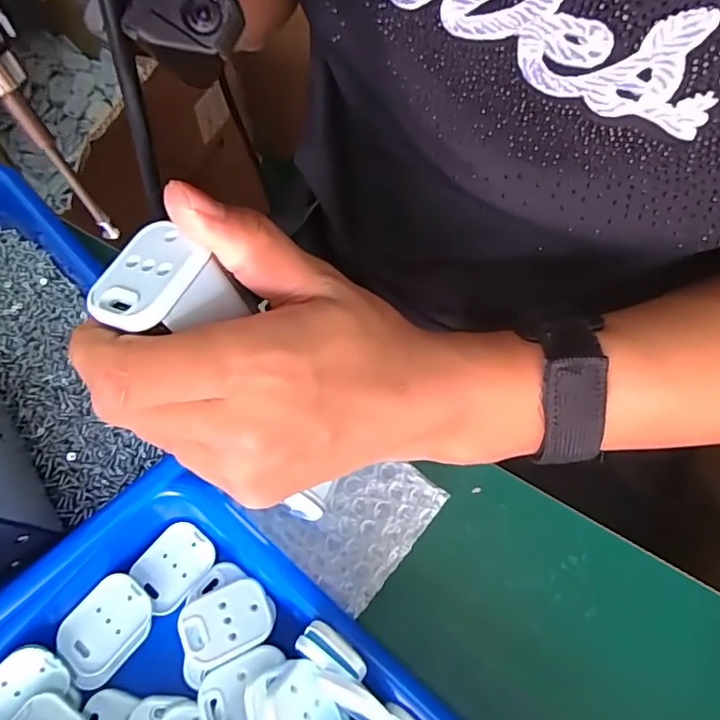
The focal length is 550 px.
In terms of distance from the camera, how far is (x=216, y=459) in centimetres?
18.8

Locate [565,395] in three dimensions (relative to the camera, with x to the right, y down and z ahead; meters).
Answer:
(0.076, 0.013, 0.204)

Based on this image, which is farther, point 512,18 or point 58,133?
point 58,133

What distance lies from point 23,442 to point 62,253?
115 mm

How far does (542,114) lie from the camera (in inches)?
7.41

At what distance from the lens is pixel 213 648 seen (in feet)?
0.787

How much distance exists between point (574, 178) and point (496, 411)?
0.309 feet

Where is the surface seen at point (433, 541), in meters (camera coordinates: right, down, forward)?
(0.037, 0.092, 0.277)

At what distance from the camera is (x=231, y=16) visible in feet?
0.533

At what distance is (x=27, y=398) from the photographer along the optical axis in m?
0.295

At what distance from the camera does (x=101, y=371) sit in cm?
15.2

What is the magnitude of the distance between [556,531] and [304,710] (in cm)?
14.8

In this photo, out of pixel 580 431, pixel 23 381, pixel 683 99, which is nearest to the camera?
pixel 683 99

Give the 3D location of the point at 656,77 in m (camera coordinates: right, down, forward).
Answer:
(0.084, -0.080, 0.155)

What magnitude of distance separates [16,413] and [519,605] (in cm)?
27.6

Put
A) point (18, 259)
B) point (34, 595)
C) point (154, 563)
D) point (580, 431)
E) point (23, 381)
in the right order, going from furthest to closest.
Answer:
point (18, 259), point (23, 381), point (154, 563), point (34, 595), point (580, 431)

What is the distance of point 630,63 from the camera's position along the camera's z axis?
0.153 metres

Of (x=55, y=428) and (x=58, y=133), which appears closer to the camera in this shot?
(x=55, y=428)

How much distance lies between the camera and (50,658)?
0.236 meters

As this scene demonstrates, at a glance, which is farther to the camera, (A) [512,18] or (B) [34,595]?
(B) [34,595]

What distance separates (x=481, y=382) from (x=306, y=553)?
0.131m

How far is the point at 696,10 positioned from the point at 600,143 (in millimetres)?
55

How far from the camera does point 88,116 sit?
84.9cm
